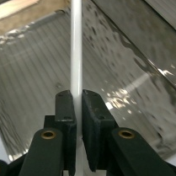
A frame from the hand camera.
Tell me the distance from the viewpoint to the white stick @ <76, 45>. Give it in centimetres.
9.6
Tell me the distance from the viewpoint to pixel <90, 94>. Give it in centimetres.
9.9
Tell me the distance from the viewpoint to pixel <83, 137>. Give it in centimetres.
9.3
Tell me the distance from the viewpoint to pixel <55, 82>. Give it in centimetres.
24.8
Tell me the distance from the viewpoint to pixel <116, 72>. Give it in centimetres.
24.7
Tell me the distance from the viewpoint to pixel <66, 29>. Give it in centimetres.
29.1
